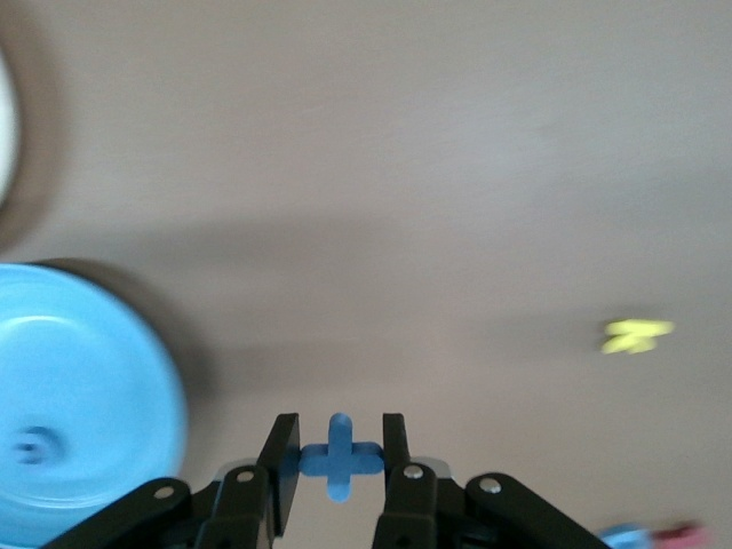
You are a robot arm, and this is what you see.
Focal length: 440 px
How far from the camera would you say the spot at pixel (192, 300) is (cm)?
The depth is 29.7 cm.
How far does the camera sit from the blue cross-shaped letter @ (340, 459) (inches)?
Maybe 5.9 in.
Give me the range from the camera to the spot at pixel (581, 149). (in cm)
The depth is 27.9 cm.
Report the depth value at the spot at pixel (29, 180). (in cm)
Estimated at 28.3 cm.
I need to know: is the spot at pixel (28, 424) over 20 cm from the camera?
Yep.
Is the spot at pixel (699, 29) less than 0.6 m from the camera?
Yep.
